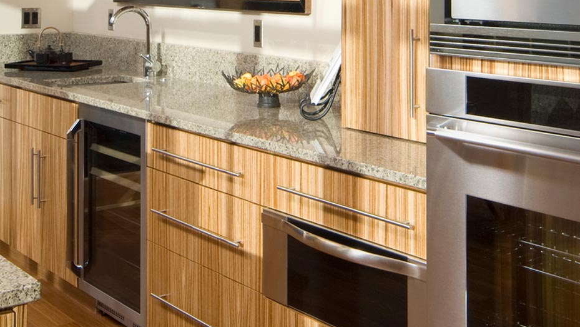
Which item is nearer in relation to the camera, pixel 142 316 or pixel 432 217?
pixel 432 217

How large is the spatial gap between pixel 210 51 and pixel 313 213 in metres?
1.65

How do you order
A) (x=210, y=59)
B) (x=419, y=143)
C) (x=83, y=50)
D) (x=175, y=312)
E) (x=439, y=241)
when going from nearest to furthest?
(x=439, y=241)
(x=419, y=143)
(x=175, y=312)
(x=210, y=59)
(x=83, y=50)

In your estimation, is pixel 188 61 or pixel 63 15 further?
pixel 63 15

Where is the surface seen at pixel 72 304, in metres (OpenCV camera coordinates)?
(-0.91, 0.59, 3.71)

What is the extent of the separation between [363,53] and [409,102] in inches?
8.8

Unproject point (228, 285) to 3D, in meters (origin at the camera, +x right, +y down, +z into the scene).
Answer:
(-0.19, 0.37, 2.66)

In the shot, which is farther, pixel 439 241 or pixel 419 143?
pixel 419 143

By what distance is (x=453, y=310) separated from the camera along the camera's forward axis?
1.93 m

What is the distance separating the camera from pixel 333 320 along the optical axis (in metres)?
2.27

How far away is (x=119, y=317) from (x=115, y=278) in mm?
145

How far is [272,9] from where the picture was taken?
3.36 m

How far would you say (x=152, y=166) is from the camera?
3012mm

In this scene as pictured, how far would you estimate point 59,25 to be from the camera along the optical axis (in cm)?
495

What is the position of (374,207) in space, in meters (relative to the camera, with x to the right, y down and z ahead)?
(0.21, 0.11, 2.11)

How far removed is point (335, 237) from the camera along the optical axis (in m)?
2.24

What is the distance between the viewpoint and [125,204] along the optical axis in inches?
127

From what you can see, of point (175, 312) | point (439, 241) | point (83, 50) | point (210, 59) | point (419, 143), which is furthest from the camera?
point (83, 50)

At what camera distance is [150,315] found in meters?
3.11

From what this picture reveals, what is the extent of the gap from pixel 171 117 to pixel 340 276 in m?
0.91

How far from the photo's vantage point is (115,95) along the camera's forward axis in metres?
3.40

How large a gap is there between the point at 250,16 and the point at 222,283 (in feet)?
4.28

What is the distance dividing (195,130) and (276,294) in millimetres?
600
